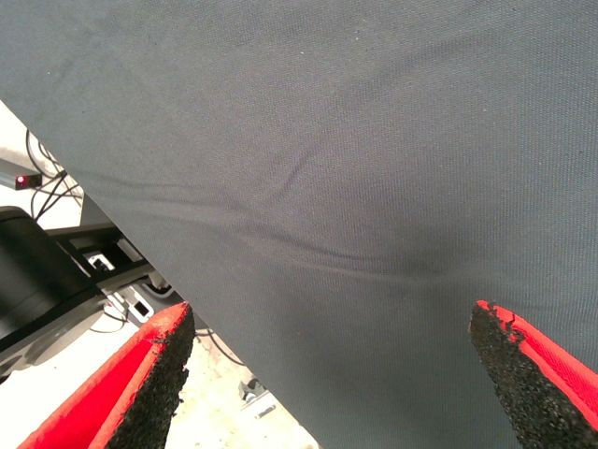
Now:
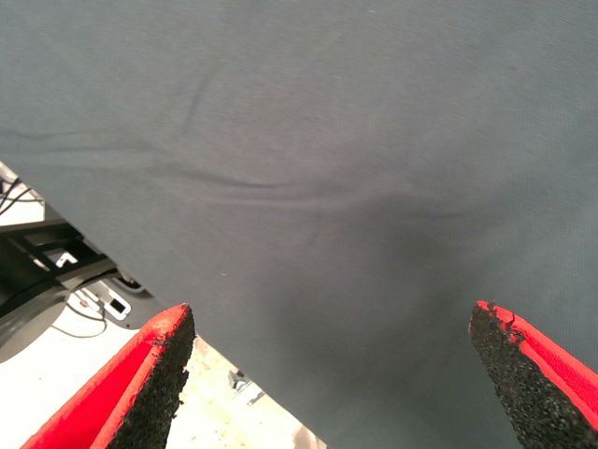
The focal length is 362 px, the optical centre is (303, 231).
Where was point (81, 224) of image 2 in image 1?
[164, 268]
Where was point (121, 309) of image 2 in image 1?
[144, 312]
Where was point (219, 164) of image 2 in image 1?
[310, 231]
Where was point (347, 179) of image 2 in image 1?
[437, 260]
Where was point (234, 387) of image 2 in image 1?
[243, 399]
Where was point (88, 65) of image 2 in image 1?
[195, 126]
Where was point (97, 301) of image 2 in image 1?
[123, 303]
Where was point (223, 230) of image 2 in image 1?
[305, 293]
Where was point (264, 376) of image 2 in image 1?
[325, 433]
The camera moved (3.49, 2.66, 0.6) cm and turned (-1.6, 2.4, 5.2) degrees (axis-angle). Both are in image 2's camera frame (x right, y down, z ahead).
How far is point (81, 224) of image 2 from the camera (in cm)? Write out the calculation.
Same point in image 1: (164, 268)
Lens distortion: small
Without the rotation = (164, 268) rotated by (1.6, -2.4, -5.2) degrees = (150, 272)
Parallax in x = 150 - 81 = 69 px
Pixels from centre = 150 - 303 = -153 px
Depth = (focal length · move right - pixels from centre · move ahead) / parallax = (362 · 3.49 - (-153) · 0.6) / 69 = (1263.38 - (-91.8)) / 69 = 1355.18 / 69 = 19.6 cm
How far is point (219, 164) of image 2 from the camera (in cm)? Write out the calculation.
Same point in image 1: (310, 231)
Lens distortion: small
Without the rotation = (310, 231) rotated by (1.6, -2.4, -5.2) degrees = (294, 221)
Parallax in x = 294 - 219 = 75 px
Pixels from centre = 294 - 303 = -9 px
Depth = (focal length · move right - pixels from centre · move ahead) / parallax = (362 · 3.49 - (-9) · 0.6) / 75 = (1263.38 - (-5.4)) / 75 = 1268.78 / 75 = 16.9 cm
